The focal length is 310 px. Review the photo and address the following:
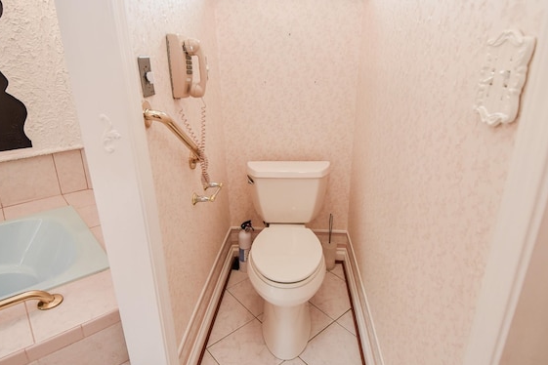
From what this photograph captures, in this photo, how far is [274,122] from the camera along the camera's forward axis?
1939mm

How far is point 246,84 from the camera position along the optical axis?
1.87m

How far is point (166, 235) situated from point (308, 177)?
0.88 m

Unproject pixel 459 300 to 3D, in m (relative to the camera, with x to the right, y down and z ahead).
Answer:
(0.41, 0.26, 0.68)

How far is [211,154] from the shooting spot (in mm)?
1722

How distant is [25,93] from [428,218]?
1967mm

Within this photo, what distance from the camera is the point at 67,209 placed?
1774 mm

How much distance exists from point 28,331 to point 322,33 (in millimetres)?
1829

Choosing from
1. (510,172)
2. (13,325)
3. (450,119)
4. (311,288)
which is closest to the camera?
(510,172)

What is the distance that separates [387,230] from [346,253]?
1.00 metres

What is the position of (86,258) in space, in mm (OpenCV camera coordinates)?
(-814, 329, 1398)

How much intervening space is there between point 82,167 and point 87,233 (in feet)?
1.95

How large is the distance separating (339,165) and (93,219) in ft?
4.79

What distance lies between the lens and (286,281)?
139 centimetres

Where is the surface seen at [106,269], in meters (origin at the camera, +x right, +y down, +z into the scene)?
(-0.69, 0.36, 1.33)

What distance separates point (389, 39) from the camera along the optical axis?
1214mm

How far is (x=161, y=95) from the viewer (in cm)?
106

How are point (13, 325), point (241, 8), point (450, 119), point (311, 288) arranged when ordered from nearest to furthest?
point (450, 119)
point (13, 325)
point (311, 288)
point (241, 8)

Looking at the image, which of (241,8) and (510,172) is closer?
(510,172)

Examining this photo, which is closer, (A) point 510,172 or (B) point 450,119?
(A) point 510,172

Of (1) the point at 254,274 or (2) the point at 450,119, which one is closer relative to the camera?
(2) the point at 450,119

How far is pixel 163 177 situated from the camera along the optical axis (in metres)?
1.10

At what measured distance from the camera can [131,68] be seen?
0.81 m
